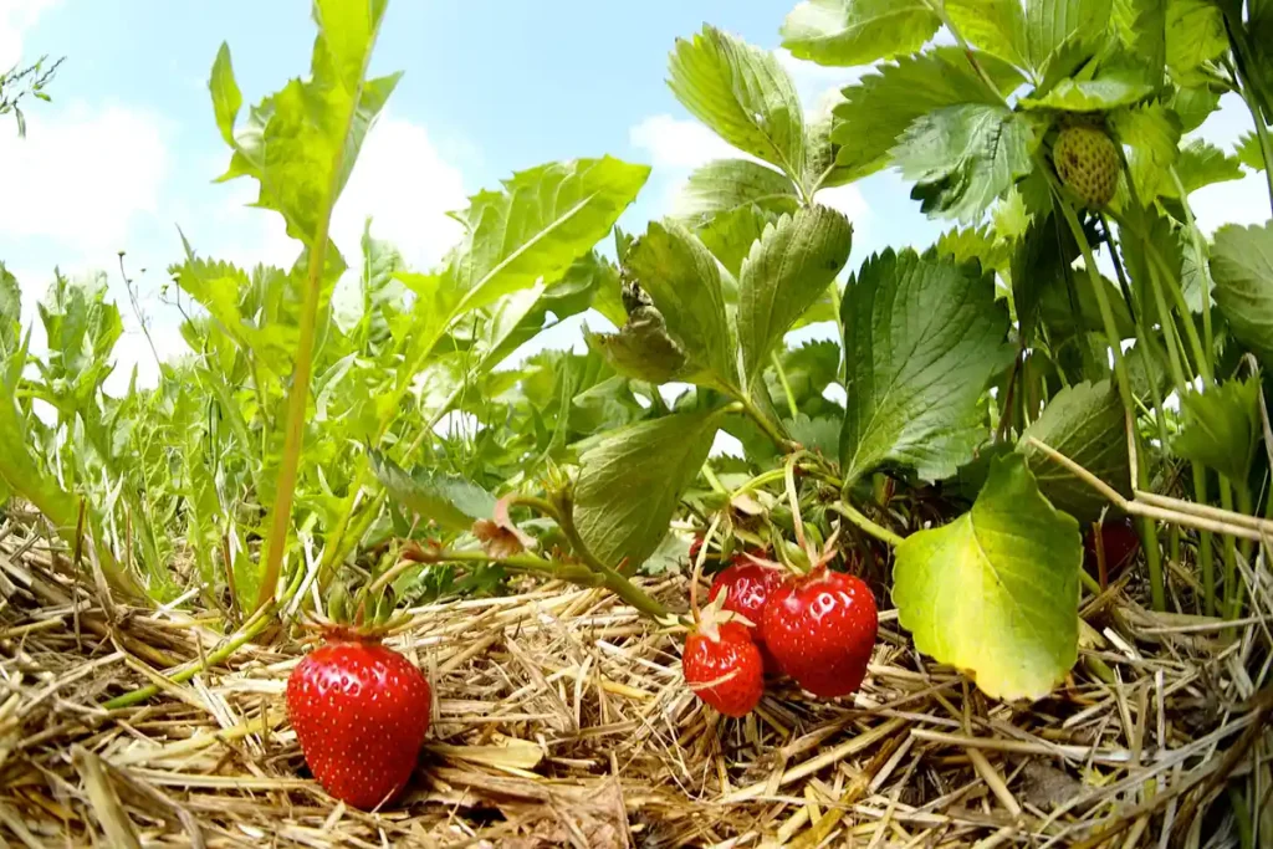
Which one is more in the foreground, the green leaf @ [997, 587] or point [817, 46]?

green leaf @ [997, 587]

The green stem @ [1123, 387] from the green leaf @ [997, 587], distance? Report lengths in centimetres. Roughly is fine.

6

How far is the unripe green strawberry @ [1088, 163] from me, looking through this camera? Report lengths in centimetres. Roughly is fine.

34

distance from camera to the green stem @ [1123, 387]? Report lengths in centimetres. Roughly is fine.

35

